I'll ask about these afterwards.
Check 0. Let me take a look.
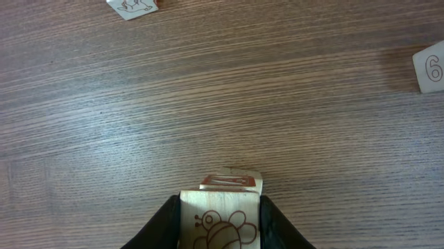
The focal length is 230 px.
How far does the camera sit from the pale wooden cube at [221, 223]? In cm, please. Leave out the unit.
8.3

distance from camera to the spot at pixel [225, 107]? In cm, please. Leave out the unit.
18.1

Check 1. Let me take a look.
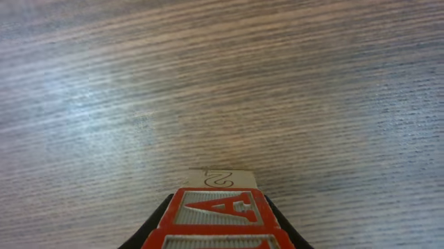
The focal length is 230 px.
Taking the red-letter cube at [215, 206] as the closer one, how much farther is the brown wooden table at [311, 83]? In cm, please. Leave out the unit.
3.8

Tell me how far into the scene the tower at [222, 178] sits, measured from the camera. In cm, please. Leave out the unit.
10.0

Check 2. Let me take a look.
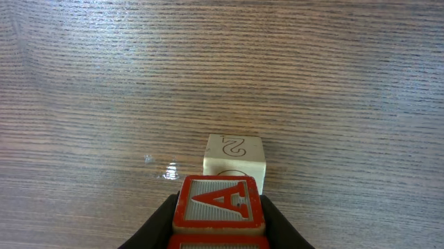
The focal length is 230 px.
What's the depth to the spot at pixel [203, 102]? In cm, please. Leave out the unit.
12.8

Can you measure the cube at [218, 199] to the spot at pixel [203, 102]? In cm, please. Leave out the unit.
6.3

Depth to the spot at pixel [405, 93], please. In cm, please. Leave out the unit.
11.9

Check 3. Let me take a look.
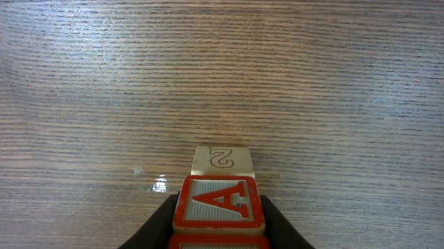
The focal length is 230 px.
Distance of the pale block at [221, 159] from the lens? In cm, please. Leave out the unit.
11.4

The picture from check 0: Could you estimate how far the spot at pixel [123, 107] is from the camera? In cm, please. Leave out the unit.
19.1

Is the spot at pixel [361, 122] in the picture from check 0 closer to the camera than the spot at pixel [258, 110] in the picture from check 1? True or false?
False.

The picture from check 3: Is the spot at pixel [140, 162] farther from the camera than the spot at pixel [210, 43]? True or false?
True.

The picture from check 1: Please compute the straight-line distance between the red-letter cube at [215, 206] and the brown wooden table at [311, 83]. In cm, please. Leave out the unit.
7.5

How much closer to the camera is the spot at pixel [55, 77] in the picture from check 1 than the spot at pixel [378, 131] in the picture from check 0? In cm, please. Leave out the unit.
5.3

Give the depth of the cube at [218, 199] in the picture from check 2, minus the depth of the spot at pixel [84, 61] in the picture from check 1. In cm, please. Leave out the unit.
-3.3

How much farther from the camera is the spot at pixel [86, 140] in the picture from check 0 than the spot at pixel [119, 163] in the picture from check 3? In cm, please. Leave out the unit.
5.5

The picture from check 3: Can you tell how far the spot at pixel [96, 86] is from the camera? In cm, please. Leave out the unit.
12.2

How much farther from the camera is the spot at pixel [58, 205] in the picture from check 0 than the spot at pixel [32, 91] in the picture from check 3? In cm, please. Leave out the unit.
6.9

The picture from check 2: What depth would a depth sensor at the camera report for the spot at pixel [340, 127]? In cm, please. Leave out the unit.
12.8

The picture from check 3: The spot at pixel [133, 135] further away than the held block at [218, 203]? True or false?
True.

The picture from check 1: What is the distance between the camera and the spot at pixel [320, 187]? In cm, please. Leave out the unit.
11.2

